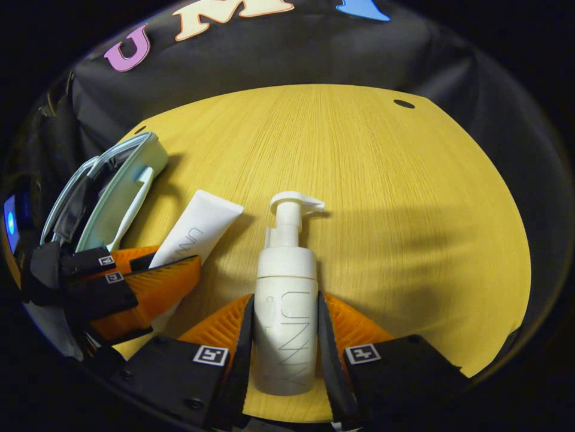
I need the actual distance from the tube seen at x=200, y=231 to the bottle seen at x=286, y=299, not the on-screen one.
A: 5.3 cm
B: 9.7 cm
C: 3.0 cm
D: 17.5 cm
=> B
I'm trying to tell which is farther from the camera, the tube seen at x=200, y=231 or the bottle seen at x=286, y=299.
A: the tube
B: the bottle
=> A
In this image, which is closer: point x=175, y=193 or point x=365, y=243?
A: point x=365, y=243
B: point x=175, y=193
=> A
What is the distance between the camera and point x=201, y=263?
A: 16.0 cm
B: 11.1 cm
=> A
